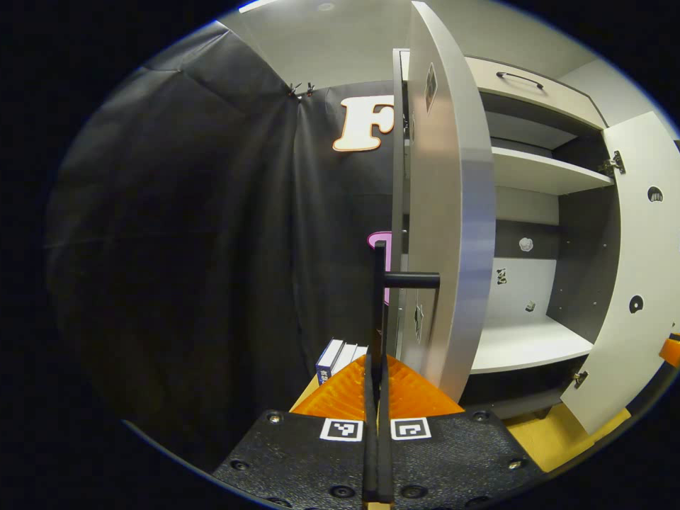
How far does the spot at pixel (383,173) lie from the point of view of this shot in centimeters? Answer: It's 67.7 centimeters away.
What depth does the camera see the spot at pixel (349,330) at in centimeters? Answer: 74.7 centimeters from the camera.
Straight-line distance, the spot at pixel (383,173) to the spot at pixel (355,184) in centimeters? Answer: 9.9 centimeters or so.
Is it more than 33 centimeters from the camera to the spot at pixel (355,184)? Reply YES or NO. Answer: YES
